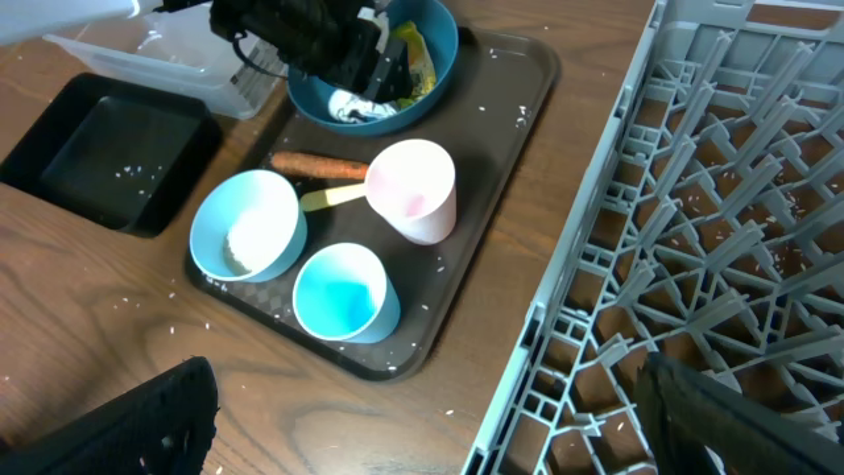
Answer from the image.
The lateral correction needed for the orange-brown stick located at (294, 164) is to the left.
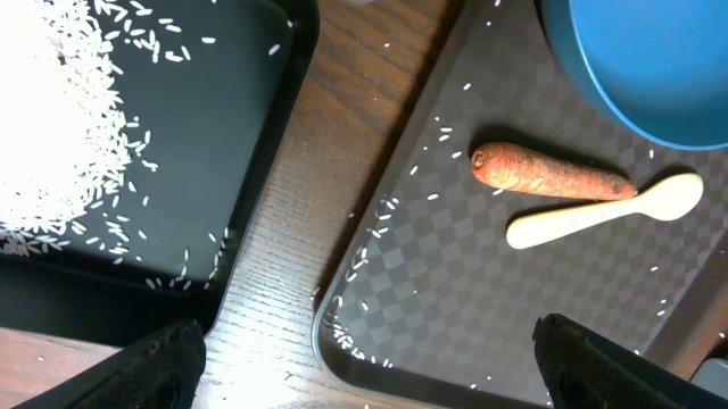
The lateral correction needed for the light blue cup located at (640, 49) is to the right.
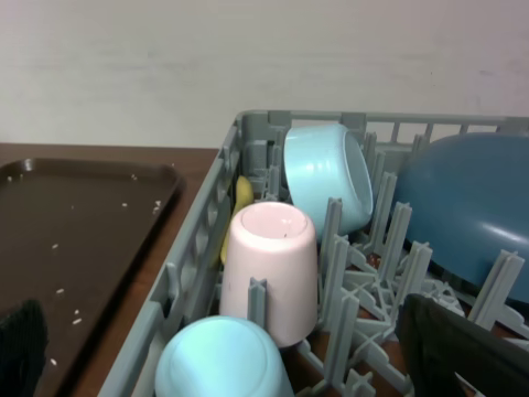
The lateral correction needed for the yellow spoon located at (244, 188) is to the right.
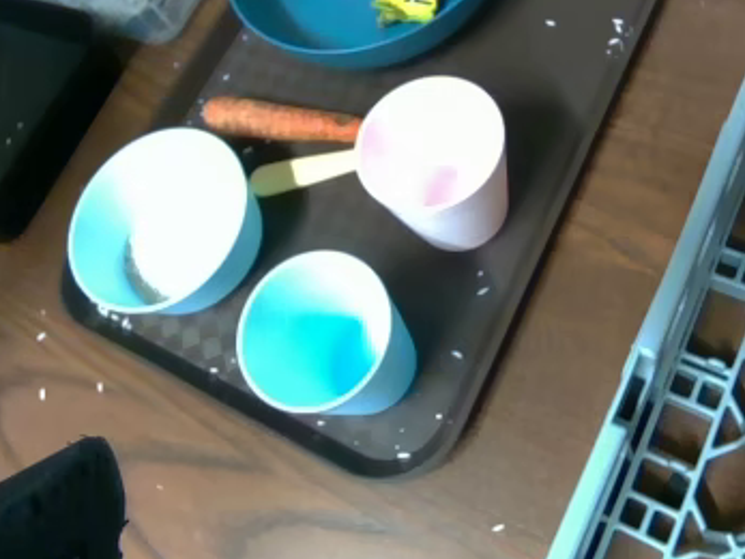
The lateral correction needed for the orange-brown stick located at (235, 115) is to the left.
